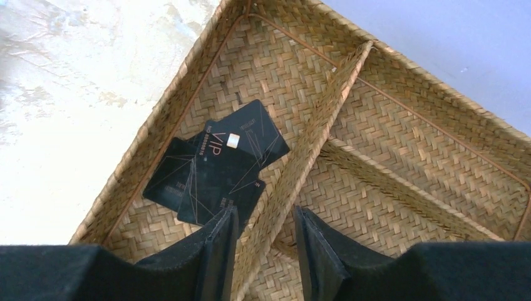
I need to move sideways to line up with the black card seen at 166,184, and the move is eight centimetres left.
